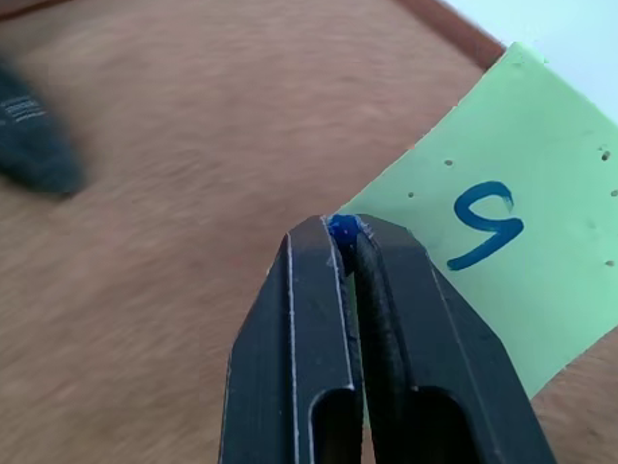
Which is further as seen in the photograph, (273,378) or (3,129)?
(3,129)

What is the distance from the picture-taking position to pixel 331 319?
0.223 feet

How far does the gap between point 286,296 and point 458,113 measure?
0.193ft

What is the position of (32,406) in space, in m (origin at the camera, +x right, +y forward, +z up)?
(-0.074, 0.139, -0.047)

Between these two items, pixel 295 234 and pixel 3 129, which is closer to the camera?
pixel 295 234

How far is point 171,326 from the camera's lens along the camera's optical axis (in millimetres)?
156

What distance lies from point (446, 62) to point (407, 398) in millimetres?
210

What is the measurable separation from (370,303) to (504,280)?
3.5cm

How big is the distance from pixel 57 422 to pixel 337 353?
0.108 metres

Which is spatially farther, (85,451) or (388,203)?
(85,451)

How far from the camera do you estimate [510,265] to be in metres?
0.101

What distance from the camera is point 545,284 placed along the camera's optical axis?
9.8cm

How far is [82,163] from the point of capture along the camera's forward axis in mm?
188

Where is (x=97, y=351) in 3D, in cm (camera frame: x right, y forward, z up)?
(-6.0, 15.0, -3.4)

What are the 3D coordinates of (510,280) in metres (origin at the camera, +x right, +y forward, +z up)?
(0.037, 0.100, -0.009)

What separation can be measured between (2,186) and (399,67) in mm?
168

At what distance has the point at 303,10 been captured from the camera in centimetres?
25.8

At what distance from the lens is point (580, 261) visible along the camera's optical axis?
9.7cm

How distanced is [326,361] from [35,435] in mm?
110

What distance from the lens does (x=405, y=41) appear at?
0.250m

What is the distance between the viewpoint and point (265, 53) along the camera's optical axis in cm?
23.6

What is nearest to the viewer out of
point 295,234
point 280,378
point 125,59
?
point 280,378

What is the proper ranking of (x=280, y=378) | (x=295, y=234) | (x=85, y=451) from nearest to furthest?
1. (x=280, y=378)
2. (x=295, y=234)
3. (x=85, y=451)
